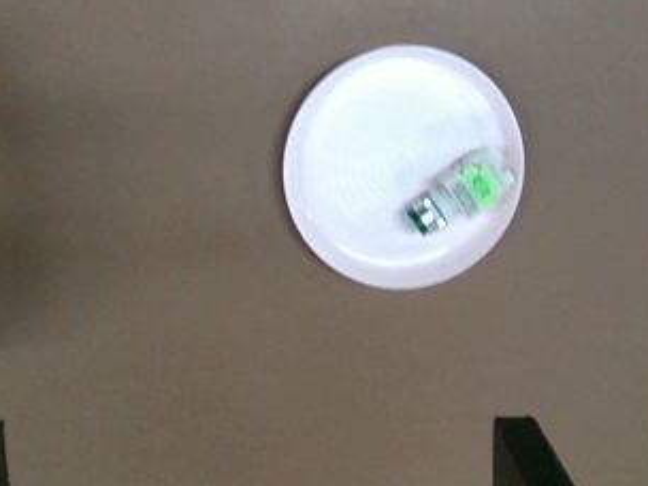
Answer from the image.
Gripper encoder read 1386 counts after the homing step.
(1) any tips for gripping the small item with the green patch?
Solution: Grip it gently across its narrow sides, as it may be breakable and could roll.
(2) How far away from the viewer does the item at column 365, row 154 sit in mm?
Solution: 628
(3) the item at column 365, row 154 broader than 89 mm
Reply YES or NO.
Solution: YES
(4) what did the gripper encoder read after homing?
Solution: It read 1386 counts.
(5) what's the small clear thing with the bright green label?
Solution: It looks like a small glass vial or bottle with a metallic band at one end.
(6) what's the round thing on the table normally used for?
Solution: It's normally used for serving or holding food.
